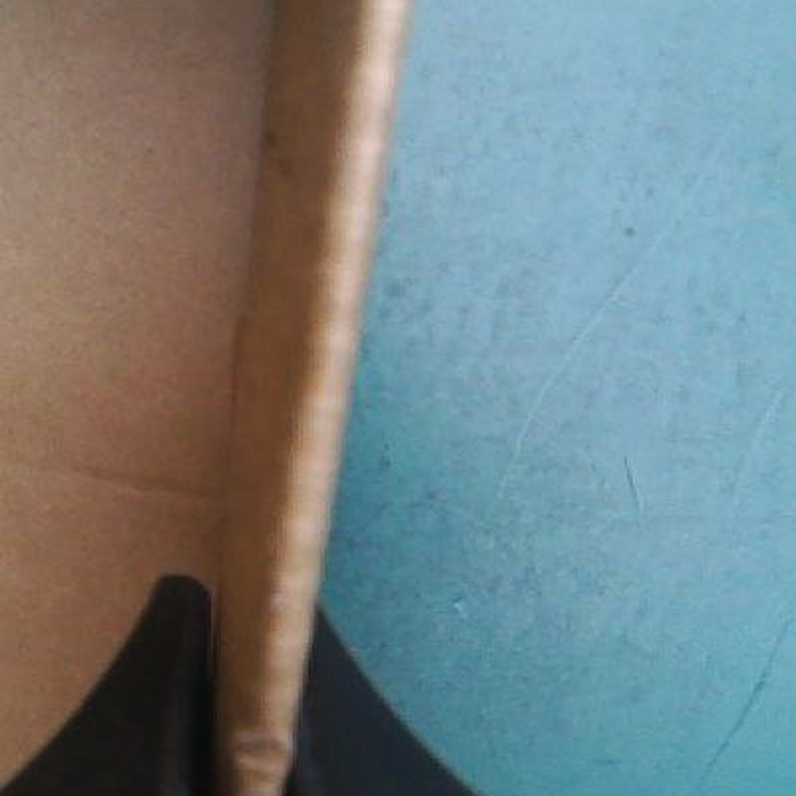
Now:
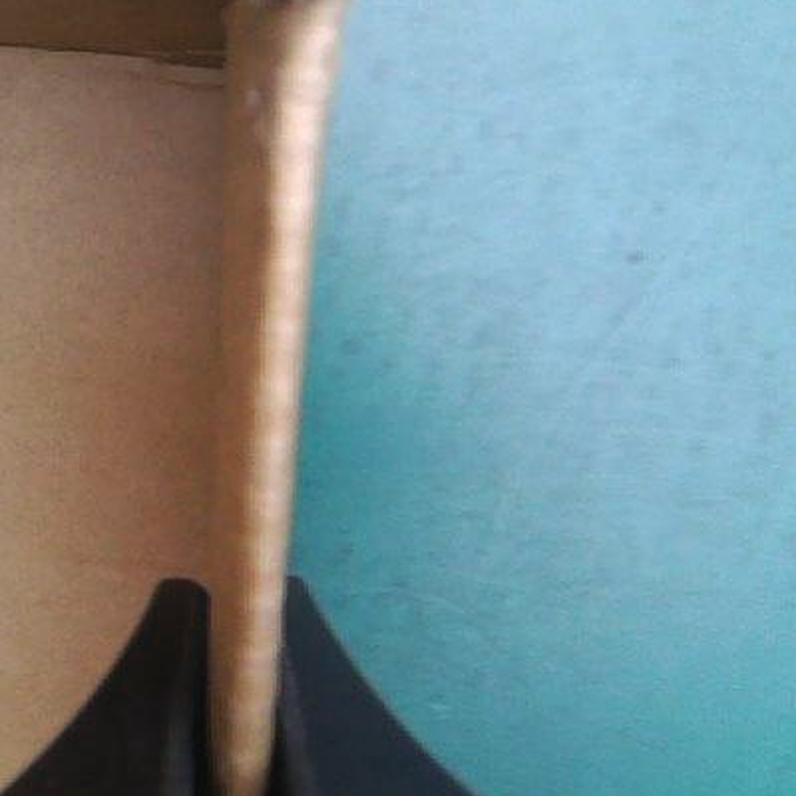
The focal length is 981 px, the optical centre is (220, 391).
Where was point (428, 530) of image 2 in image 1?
[454, 451]
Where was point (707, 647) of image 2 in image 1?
[693, 571]
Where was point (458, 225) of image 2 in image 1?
[487, 198]
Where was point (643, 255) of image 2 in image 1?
[637, 229]
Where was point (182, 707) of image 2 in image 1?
on the gripper
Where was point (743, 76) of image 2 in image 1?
[716, 92]
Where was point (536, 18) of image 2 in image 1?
[552, 41]
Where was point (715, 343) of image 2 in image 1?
[697, 304]
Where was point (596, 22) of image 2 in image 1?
[599, 46]
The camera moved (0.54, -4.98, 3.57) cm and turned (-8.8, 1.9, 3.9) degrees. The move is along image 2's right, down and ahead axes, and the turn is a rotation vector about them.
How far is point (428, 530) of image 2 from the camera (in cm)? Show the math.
Same point in image 1: (454, 451)
Lens distortion: small
Corrected for the turn = (454, 451) rotated by (8.8, -1.9, -3.9) degrees = (419, 285)
Disparity in y = 285 - 530 = -245 px
Pixels from centre = 285 - 391 = -106 px
Depth = (focal length * move down - pixels from centre * move ahead) / disparity = (981 * (-4.98) - (-106) * 3.57) / (-245) = (-4885.38 - (-378.42)) / (-245) = -4506.96 / (-245) = 18.4 cm
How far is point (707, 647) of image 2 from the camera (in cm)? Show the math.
Same point in image 1: (693, 571)
Lens distortion: small
Corrected for the turn = (693, 571) rotated by (8.8, -1.9, -3.9) degrees = (653, 387)
Disparity in y = 387 - 647 = -260 px
Pixels from centre = 387 - 391 = -4 px
Depth = (focal length * move down - pixels from centre * move ahead) / disparity = (981 * (-4.98) - (-4) * 3.57) / (-260) = (-4885.38 - (-14.28)) / (-260) = -4871.1 / (-260) = 18.7 cm
